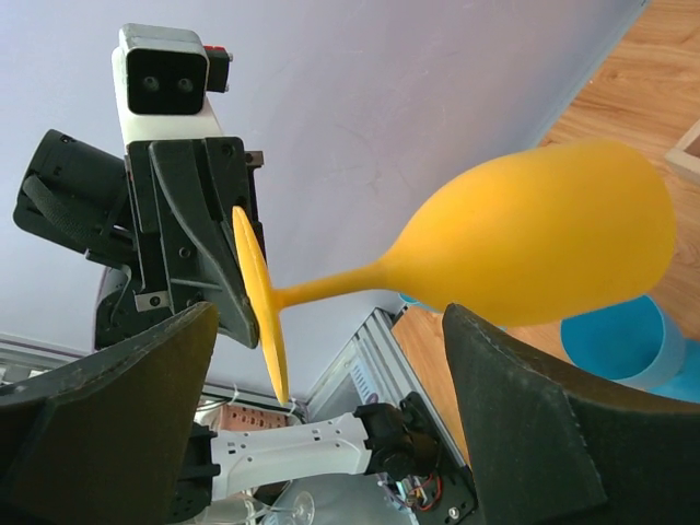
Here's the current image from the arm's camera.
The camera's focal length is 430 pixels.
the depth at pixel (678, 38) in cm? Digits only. 56.9
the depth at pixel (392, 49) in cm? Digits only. 61.3
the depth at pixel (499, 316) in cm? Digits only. 17.3
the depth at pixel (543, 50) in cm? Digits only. 67.8
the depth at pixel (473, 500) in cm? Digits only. 55.9
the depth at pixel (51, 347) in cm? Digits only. 70.8
